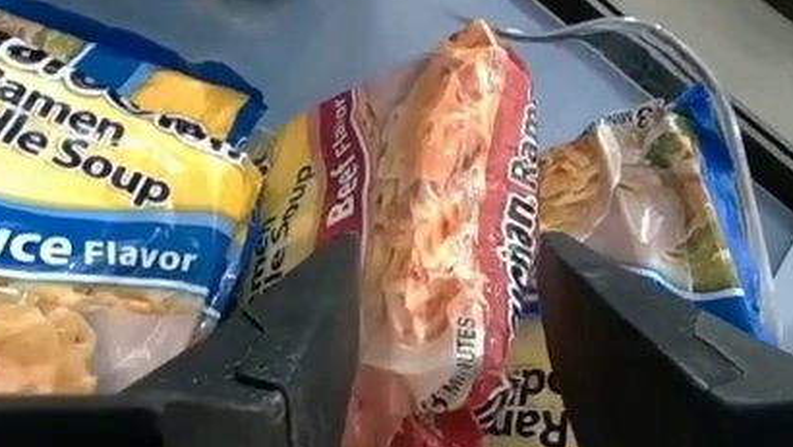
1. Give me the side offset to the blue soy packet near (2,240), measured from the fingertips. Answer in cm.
left by 9.7 centimeters
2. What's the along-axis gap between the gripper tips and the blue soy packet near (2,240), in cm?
approximately 2.4 centimeters
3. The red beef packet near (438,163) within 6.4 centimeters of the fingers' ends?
yes
